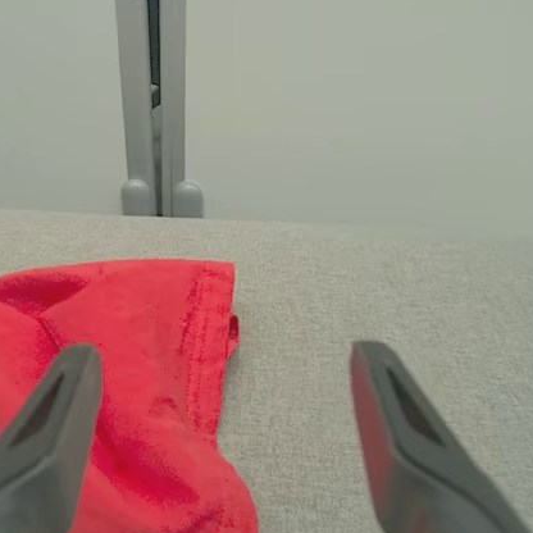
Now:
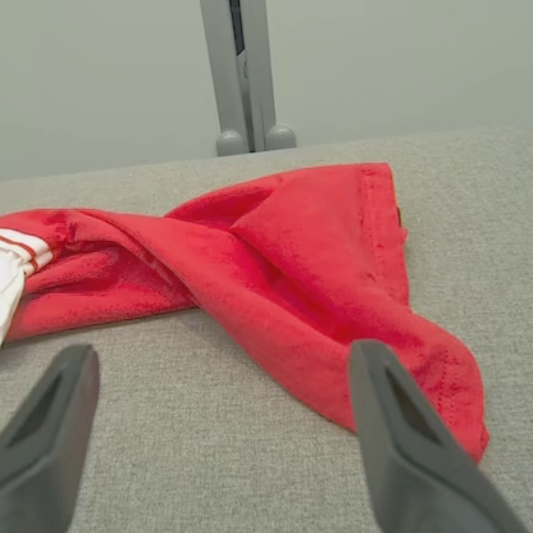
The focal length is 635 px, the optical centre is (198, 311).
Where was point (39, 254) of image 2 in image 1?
out of view
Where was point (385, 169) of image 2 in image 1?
[228, 271]
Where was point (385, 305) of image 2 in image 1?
[170, 444]
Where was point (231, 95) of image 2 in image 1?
[141, 143]
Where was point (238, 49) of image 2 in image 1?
[154, 101]
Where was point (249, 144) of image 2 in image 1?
[156, 196]
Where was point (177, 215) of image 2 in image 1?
out of view
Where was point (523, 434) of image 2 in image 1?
out of view
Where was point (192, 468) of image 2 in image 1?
out of view
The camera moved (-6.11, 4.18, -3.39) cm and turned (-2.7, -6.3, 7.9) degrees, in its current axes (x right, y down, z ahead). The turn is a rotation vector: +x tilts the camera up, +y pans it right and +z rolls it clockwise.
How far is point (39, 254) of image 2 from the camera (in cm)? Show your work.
Match in image 1: out of view, so can't triangulate
Estimated depth ≈ 35.8 cm
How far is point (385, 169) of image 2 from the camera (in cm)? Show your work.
Match in image 1: (228, 271)
Lens distortion: small
Without the rotation = (228, 271) rotated by (2.7, 6.3, -7.9) degrees = (291, 232)
Parallax in x = 291 - 385 = -94 px
Pixels from centre = 291 - 198 = 93 px
Depth = (focal length × move right - pixels from centre × move ahead) / parallax = (635 × (-6.11) - 93 × (-3.39)) / (-94) = (-3879.85 - (-315.27)) / (-94) = -3564.58 / (-94) = 37.9 cm
